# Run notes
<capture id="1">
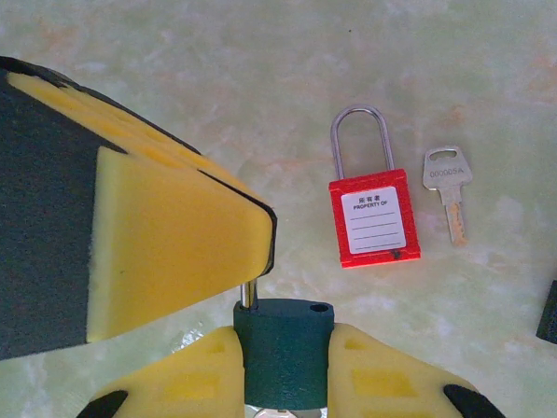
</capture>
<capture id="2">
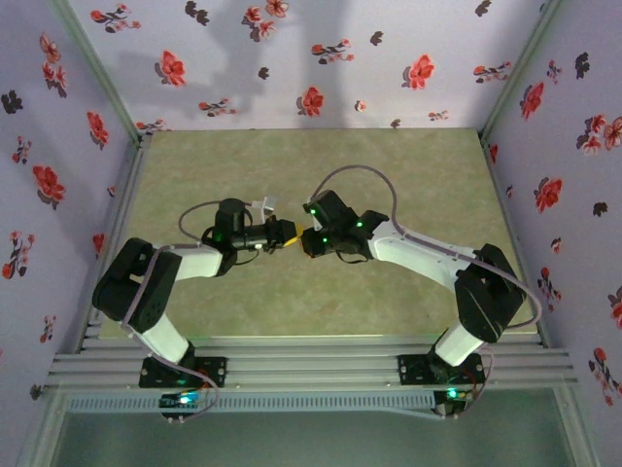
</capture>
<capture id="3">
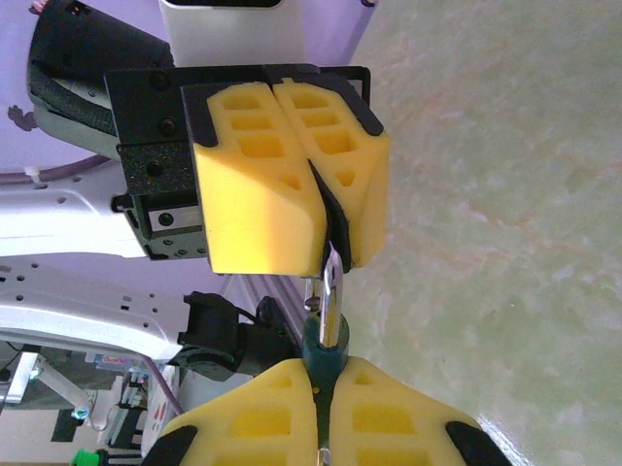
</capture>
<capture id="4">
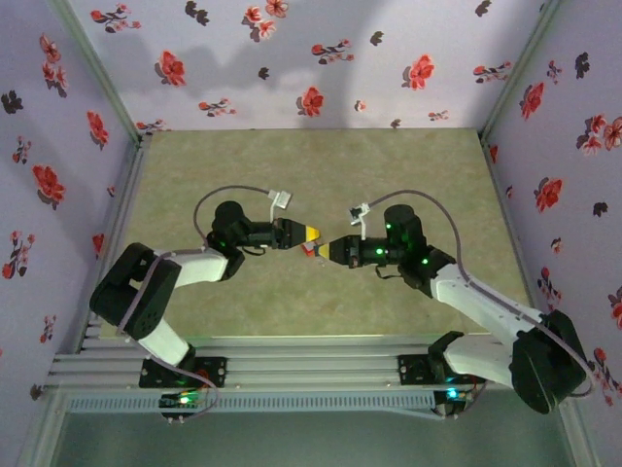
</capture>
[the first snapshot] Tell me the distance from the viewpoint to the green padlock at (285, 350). Approx. 8.5 centimetres.
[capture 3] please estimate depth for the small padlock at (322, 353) Approx. 8.2 centimetres.
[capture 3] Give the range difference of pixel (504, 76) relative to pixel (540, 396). Approx. 10.4 centimetres.
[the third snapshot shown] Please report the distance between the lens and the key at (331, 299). Approx. 7.9 centimetres.
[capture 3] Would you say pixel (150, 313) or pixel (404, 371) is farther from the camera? Pixel (150, 313).
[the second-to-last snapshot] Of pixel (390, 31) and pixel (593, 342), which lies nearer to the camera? Pixel (593, 342).
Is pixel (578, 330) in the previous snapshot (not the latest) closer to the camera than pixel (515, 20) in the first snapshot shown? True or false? False.
